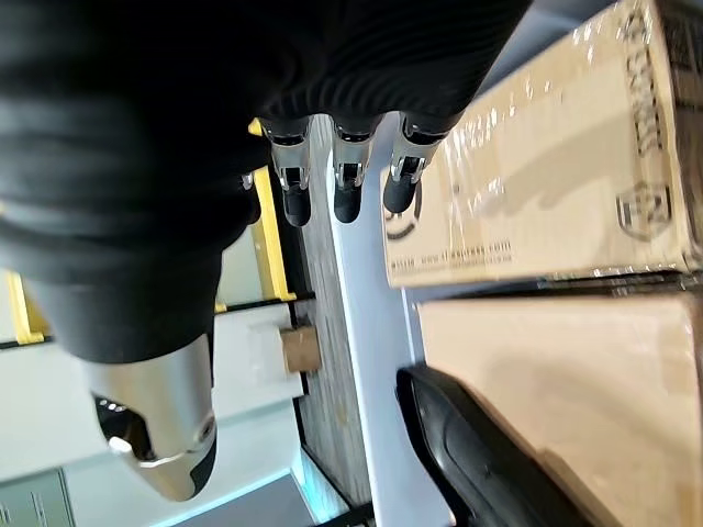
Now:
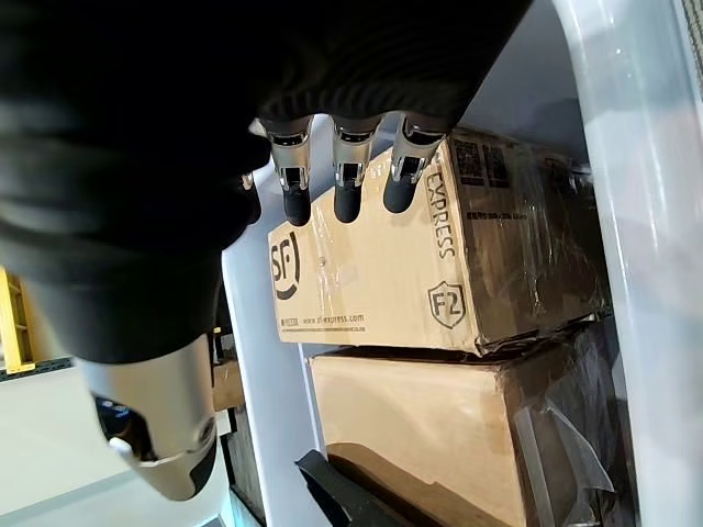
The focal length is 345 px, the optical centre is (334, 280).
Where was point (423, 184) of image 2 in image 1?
[621, 70]
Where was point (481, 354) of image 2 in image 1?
[688, 268]
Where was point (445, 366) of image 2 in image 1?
[611, 299]
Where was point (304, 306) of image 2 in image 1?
[425, 244]
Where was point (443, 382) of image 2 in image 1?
[605, 318]
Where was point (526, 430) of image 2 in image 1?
out of view
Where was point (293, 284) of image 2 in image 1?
[411, 223]
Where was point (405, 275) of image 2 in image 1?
[581, 185]
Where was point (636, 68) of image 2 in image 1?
out of view
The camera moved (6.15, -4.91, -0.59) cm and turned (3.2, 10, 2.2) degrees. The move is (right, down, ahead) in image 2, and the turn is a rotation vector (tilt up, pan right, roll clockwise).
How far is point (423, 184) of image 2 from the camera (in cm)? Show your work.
Match in image 1: (621, 70)
Lens distortion: small
Corrected for the turn = (621, 70) rotated by (-3.2, -10, -2.2) degrees = (518, 109)
Disparity in x = 518 - 423 = 95 px
Pixels from centre = 518 - 334 = 184 px
Depth = (focal length * move right - pixels from centre * move ahead) / disparity = (345 * 6.15 - 184 * (-0.59)) / 95 = (2121.75 - (-108.56)) / 95 = 2230.31 / 95 = 23.5 cm
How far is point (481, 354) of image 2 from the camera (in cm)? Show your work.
Match in image 1: (688, 268)
Lens distortion: small
Corrected for the turn = (688, 268) rotated by (-3.2, -10, -2.2) degrees = (582, 277)
Disparity in x = 582 - 481 = 101 px
Pixels from centre = 582 - 334 = 248 px
Depth = (focal length * move right - pixels from centre * move ahead) / disparity = (345 * 6.15 - 248 * (-0.59)) / 101 = (2121.75 - (-146.32)) / 101 = 2268.07 / 101 = 22.5 cm
